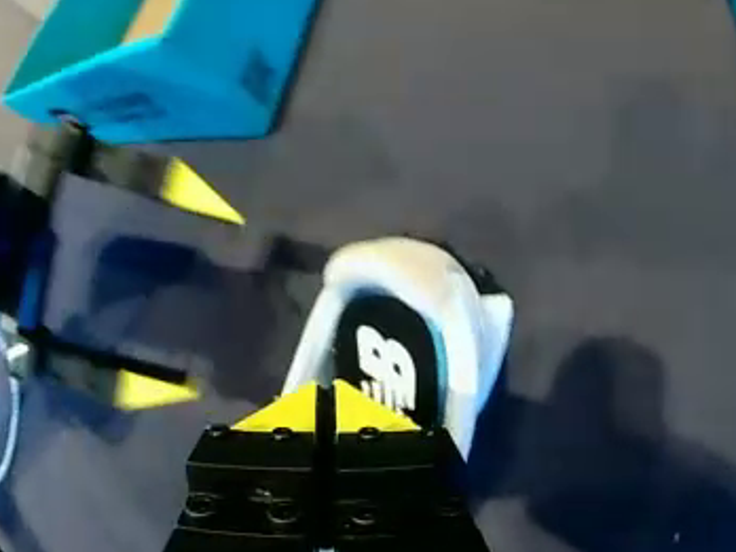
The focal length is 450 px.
is pixel (x=189, y=320) further away than 80 cm from cam
Yes or no?
Answer: no
Pick the nearer of pixel (x=364, y=324) and pixel (x=56, y=309). Use a full sentence.
Answer: Comparing pixel (x=364, y=324) with pixel (x=56, y=309), the nearer to the camera is pixel (x=364, y=324).
how far away is pixel (x=189, y=320) from pixel (x=550, y=250)
Use a full sentence.
Answer: The segment joining pixel (x=550, y=250) and pixel (x=189, y=320) has a length of 28.5 cm.
For pixel (x=550, y=250) and pixel (x=248, y=400), which is farther from the camera? Use a full sentence.
Answer: Checking pixel (x=550, y=250) against pixel (x=248, y=400), the farther from the camera turns out to be pixel (x=248, y=400).
Pixel (x=364, y=324) and pixel (x=94, y=79): distance? Use a full sentence.
Answer: The vector from pixel (x=364, y=324) to pixel (x=94, y=79) has a length of 31.7 cm.
